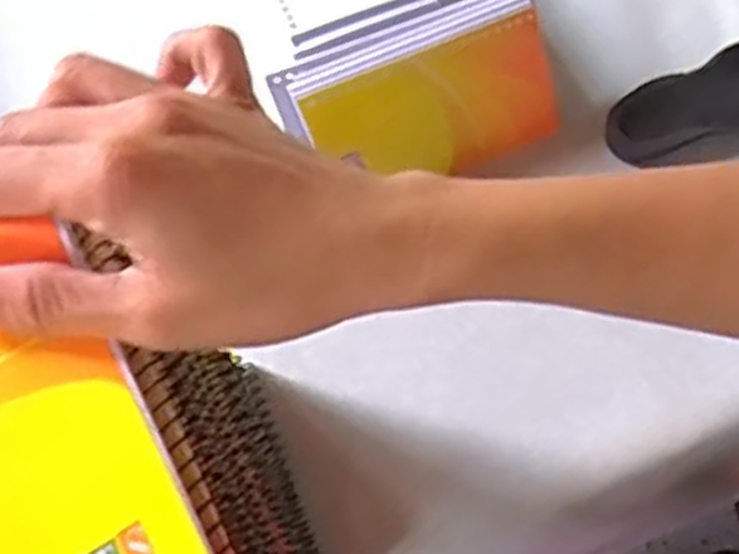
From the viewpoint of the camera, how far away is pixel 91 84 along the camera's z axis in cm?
28.7

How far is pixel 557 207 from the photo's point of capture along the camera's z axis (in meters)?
0.269

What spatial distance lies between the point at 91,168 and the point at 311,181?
0.057m

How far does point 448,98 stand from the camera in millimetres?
478

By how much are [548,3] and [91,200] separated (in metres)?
0.392

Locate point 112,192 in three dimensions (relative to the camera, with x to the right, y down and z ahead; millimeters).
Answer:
(-63, -22, 249)

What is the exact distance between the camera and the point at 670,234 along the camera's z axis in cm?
26.9

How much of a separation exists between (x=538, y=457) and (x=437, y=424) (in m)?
0.052

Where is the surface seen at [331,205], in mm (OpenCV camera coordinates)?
(-10, -20, 263)

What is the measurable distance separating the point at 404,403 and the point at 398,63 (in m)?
0.169

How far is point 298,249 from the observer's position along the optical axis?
0.257 metres

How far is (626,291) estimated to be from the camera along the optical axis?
28.0cm

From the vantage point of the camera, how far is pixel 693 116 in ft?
1.587

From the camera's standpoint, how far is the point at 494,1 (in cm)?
46.2

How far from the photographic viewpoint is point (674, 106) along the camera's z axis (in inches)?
19.20

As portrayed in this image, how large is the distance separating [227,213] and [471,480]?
219 millimetres

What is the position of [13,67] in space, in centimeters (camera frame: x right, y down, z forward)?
(-20.4, -12.5, 58.1)
